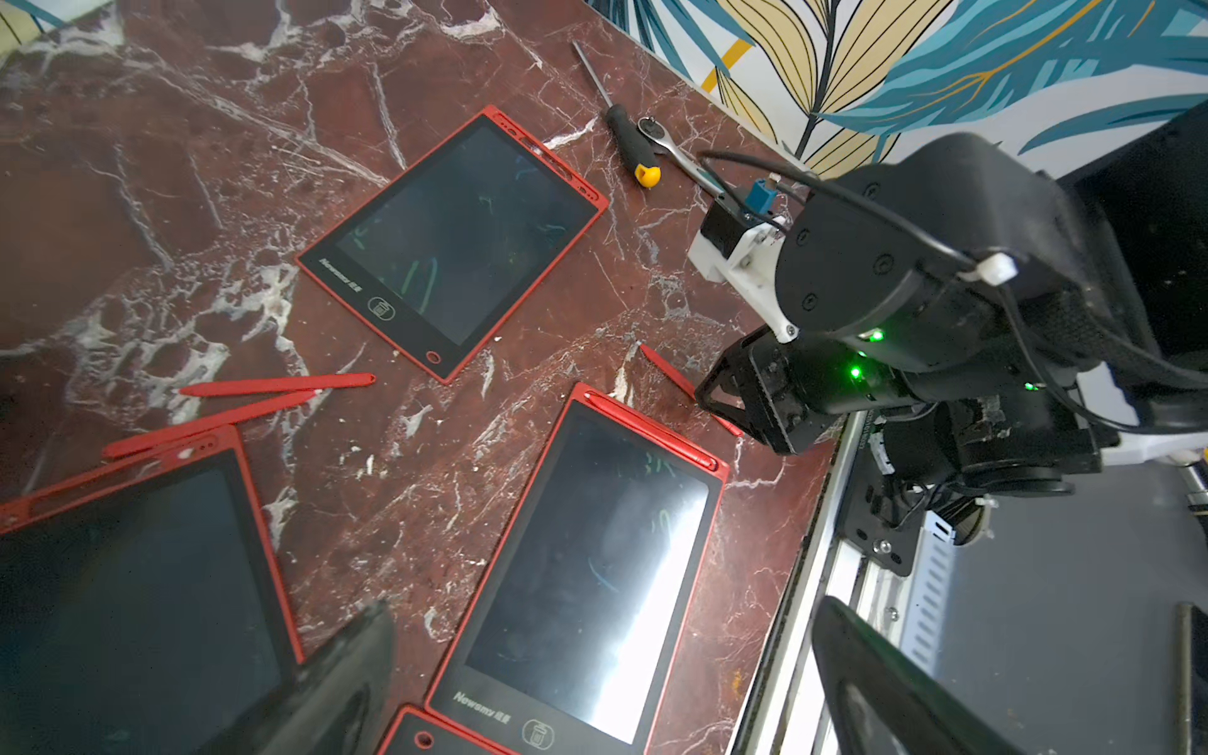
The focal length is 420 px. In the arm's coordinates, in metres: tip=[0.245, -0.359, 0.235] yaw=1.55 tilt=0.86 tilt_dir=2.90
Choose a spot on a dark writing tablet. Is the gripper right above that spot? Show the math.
Dark writing tablet: pixel (551, 677)
Going straight down, the gripper lands at: (523, 570)
Offset right in the picture ≈ 0.023 m
Offset up in the picture ≈ -0.061 m
Picture right, in the arm's axes = (cos(yaw), sin(yaw)) = (cos(1.55), sin(1.55)) = (0.021, 1.000)
Picture up, in the arm's axes = (-sin(yaw), cos(yaw)) = (-1.000, 0.021)
Move = offset right * picture right + offset up * picture up = 0.023 * (0.021, 1.000) + (-0.061) * (-1.000, 0.021) = (0.061, 0.022) m
New position = tip + move = (0.245, -0.359) + (0.061, 0.022) = (0.306, -0.337) m
Length of the move = sqrt(0.061^2 + 0.022^2) = 0.065 m
Lined up (within 0.02 m)? 0.065 >= 0.02, so no
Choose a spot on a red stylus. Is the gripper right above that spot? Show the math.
Red stylus: pixel (362, 379)
Going straight down, the gripper lands at: (523, 570)
Offset right in the picture ≈ -0.122 m
Offset up in the picture ≈ 0.120 m
Picture right, in the arm's axes = (cos(yaw), sin(yaw)) = (cos(1.55), sin(1.55)) = (0.021, 1.000)
Picture up, in the arm's axes = (-sin(yaw), cos(yaw)) = (-1.000, 0.021)
Move = offset right * picture right + offset up * picture up = -0.122 * (0.021, 1.000) + 0.120 * (-1.000, 0.021) = (-0.123, -0.119) m
New position = tip + move = (0.245, -0.359) + (-0.123, -0.119) = (0.122, -0.478) m
Length of the move = sqrt((-0.123)^2 + (-0.119)^2) = 0.171 m
Lined up (within 0.02 m)? 0.171 >= 0.02, so no
